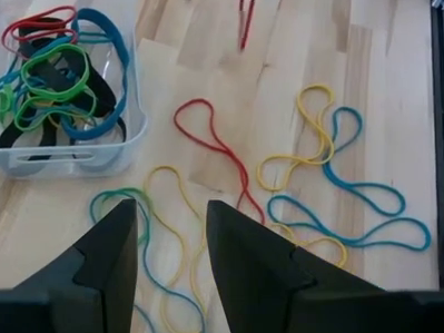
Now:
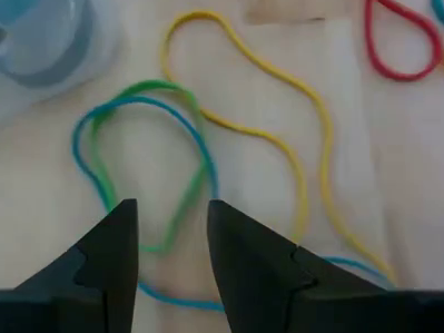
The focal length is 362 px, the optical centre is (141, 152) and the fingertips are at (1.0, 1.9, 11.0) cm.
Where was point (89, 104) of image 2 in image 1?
[105, 188]
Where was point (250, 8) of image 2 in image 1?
[193, 174]
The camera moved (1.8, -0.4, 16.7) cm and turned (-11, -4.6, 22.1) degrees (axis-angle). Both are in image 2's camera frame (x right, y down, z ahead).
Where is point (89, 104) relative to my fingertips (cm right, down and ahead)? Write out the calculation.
In image 1: (105, 188)
Lens distortion: small
With the camera's turn undone = (105, 188) rotated by (11, 4.6, -22.1) degrees = (136, 125)
Parallax in x = 136 − 89 = 47 px
Pixels from centre = 136 − 141 = -5 px
Depth = (focal length × move right − pixels from centre × move ahead) / parallax = (362 × 1.8 − (-5) × 16.7) / 47 = (651.6 − (-83.5)) / 47 = 735.1 / 47 = 15.6 cm
Right of the camera = (x − centre x) × depth / focal length = (89 − 141) × 15.6 / 362 = -2.2 cm
Down from the camera = (y − centre y) × depth / focal length = (104 − 152) × 15.6 / 362 = -2.1 cm
Offset = (right, down, depth) − fingertips = (-2.2, -2.1, 15.6) − (1.0, 1.9, 11.0) = (-3.2, -4.0, 4.6) cm
Is that point where the fingertips would close? no
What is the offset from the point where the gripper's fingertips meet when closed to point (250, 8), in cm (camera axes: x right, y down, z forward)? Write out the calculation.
In image 1: (193, 174)
Lens distortion: small
With the camera's turn undone = (193, 174) rotated by (11, 4.6, -22.1) degrees = (214, 78)
Parallax in y = 78 − 8 = 70 px
Pixels from centre = 78 − 152 = -74 px
Depth = (focal length × move down − pixels from centre × move ahead) / parallax = (362 × (-0.4) − (-74) × 16.7) / 70 = (-144.8 − (-1235.8)) / 70 = 1091 / 70 = 15.6 cm
Right of the camera = (x − centre x) × depth / focal length = (250 − 141) × 15.6 / 362 = 4.7 cm
Down from the camera = (y − centre y) × depth / focal length = (8 − 152) × 15.6 / 362 = -6.2 cm
Offset = (right, down, depth) − fingertips = (4.7, -6.2, 15.6) − (1.0, 1.9, 11.0) = (3.7, -8.1, 4.6) cm
Is that point where the fingertips would close? no
